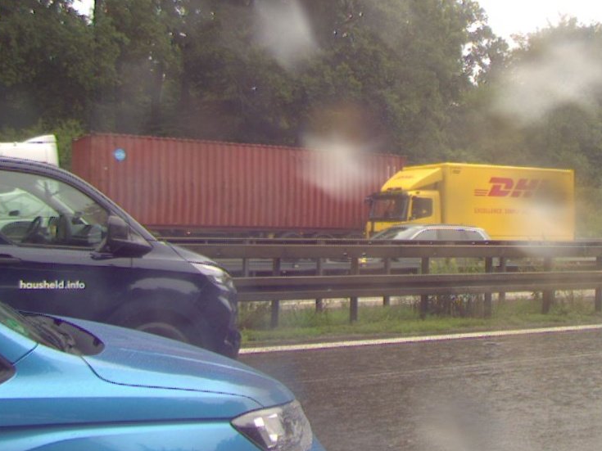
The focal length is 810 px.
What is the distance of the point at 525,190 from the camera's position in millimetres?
28882

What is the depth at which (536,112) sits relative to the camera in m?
65.7

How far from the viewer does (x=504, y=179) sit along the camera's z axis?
93.3 feet

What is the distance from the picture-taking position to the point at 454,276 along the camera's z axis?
12633 millimetres

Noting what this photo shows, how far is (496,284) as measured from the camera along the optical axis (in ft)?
42.7

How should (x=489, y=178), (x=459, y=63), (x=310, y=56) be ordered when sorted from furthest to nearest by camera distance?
(x=459, y=63) → (x=310, y=56) → (x=489, y=178)

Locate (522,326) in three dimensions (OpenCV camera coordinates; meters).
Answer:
(3.24, 1.42, 11.71)

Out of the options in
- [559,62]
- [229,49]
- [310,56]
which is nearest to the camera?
[229,49]

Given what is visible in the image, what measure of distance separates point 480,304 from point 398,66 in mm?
50438

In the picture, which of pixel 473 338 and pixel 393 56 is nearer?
pixel 473 338

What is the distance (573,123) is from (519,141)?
5.50 m

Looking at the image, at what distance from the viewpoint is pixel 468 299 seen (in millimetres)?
13484

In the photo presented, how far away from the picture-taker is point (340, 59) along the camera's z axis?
1886 inches

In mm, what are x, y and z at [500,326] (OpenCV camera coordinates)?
(2870, 1403, 11528)

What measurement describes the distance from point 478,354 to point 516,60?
2689 inches

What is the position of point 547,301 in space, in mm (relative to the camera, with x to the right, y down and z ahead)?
(4394, 1301, 14289)

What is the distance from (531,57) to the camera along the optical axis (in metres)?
76.2

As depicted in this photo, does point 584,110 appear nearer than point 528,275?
No

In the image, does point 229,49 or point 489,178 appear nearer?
point 489,178

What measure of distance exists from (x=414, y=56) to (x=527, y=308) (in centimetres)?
5057

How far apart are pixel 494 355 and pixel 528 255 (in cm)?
220

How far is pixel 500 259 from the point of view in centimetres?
1504

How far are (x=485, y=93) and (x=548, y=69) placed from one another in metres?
9.99
